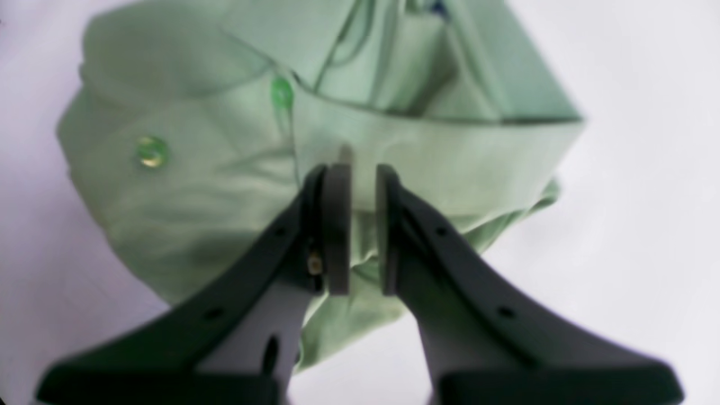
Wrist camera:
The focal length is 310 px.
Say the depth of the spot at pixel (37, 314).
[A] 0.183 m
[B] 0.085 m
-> [A] 0.183 m
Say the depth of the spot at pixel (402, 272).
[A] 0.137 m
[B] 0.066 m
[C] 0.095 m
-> [C] 0.095 m
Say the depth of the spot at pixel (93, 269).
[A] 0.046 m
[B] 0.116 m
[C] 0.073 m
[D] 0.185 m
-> [D] 0.185 m
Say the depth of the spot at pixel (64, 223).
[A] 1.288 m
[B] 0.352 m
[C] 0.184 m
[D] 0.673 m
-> [C] 0.184 m
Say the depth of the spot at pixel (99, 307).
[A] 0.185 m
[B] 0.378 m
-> [A] 0.185 m
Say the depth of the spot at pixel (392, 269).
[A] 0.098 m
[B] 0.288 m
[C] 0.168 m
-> [A] 0.098 m
